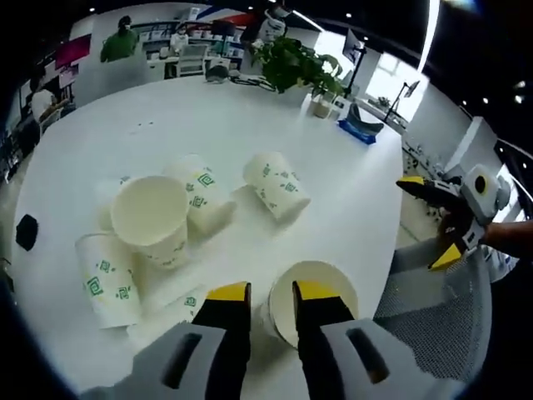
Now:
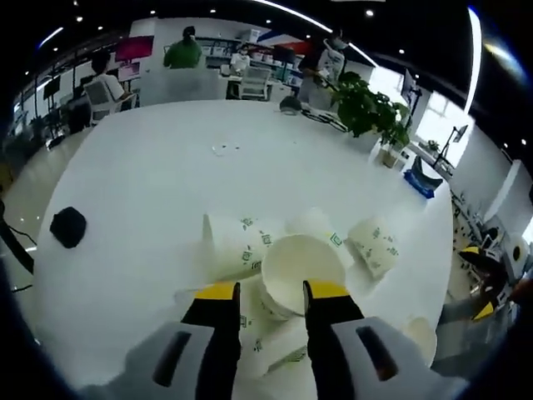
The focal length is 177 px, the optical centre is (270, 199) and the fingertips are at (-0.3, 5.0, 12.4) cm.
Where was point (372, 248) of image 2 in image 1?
[265, 188]
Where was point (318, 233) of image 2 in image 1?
[185, 175]
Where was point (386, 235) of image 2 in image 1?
[279, 171]
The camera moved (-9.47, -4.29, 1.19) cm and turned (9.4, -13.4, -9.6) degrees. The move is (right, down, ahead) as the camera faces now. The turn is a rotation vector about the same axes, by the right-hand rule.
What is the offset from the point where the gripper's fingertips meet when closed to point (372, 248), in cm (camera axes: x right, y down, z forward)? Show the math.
Same point in image 1: (265, 188)
Lens distortion: too large to triangulate
Depth by eye ≈ 20.7 cm
Right of the camera ≈ 14.1 cm
Down from the camera ≈ 6.7 cm
Offset = (right, down, depth) - fingertips = (14.1, 6.7, 20.7) - (-0.3, 5.0, 12.4) = (14.4, 1.7, 8.3) cm
Is that point where the fingertips would close? no
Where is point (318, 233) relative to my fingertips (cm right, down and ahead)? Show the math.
Same point in image 1: (185, 175)
Lens distortion: too large to triangulate
Depth by eye ≈ 18.3 cm
Right of the camera ≈ 5.2 cm
Down from the camera ≈ 3.6 cm
Offset = (right, down, depth) - fingertips = (5.2, 3.6, 18.3) - (-0.3, 5.0, 12.4) = (5.5, -1.4, 5.9) cm
Is that point where the fingertips would close? no
